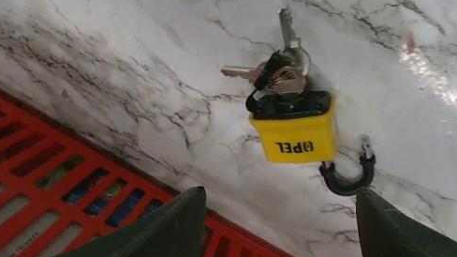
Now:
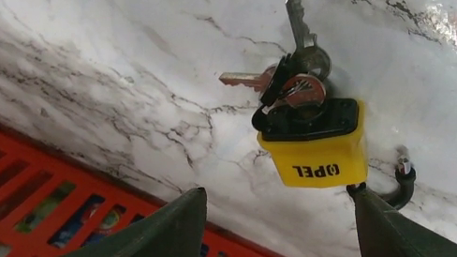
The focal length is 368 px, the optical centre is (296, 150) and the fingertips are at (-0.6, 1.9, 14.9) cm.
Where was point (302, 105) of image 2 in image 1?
[286, 92]
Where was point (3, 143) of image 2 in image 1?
[24, 117]
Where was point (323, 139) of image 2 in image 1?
[301, 118]
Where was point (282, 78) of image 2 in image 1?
[271, 67]
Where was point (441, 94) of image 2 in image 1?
[396, 91]
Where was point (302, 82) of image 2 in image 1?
[287, 73]
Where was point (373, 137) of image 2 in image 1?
[342, 126]
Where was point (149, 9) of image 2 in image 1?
[170, 11]
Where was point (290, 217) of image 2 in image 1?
[270, 198]
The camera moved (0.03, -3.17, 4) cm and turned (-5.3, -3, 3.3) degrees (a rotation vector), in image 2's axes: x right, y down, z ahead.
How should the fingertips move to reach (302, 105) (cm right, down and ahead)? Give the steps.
Match in image 1: (286, 92)
Lens distortion: small
Without the rotation = (286, 92) rotated by (5.3, 3, -3.3) degrees = (301, 57)
Disparity in y = 57 - 105 = -48 px
Pixels from centre = 57 - 150 = -93 px
Depth = (focal length · move down - pixels from centre · move ahead) / disparity = (368 · (-3.17) - (-93) · 4) / (-48) = (-1166.56 - (-372)) / (-48) = -794.56 / (-48) = 16.6 cm
Right of the camera = (x - centre x) · depth / focal length = (302 - 296) · 16.6 / 368 = 0.3 cm
Down from the camera = (y - centre y) · depth / focal length = (105 - 150) · 16.6 / 368 = -2.0 cm
From the fingertips = (right, down, depth) - fingertips = (0.3, -2.0, 16.6) - (-0.6, 1.9, 14.9) = (0.9, -3.9, 1.7) cm
Between the fingers? no
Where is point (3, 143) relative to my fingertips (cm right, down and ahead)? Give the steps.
Match in image 1: (24, 117)
Lens distortion: small
Without the rotation = (24, 117) rotated by (5.3, 3, -3.3) degrees = (48, 99)
Disparity in x = 48 - 3 = 45 px
Pixels from centre = 48 - 296 = -248 px
Depth = (focal length · move right - pixels from centre · move ahead) / disparity = (368 · 0.03 - (-248) · 4) / 45 = (11.04 - (-992)) / 45 = 1003.04 / 45 = 22.3 cm
Right of the camera ≈ -18.1 cm
Down from the camera ≈ -0.4 cm
From the fingertips = (right, down, depth) - fingertips = (-18.1, -0.4, 22.3) - (-0.6, 1.9, 14.9) = (-17.5, -2.3, 7.4) cm
Between the fingers? no
